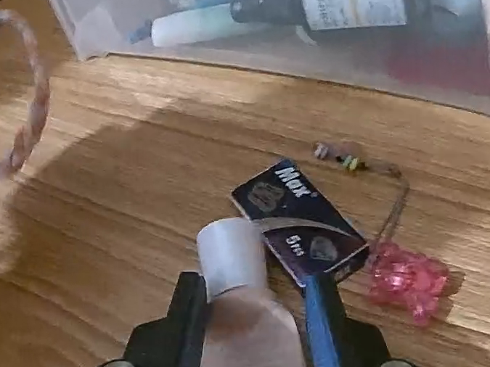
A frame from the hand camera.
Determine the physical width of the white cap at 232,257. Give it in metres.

Measured across, the white cap at 232,257 comes to 0.020 meters.

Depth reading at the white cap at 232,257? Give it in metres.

The white cap at 232,257 is at a depth of 0.130 meters.

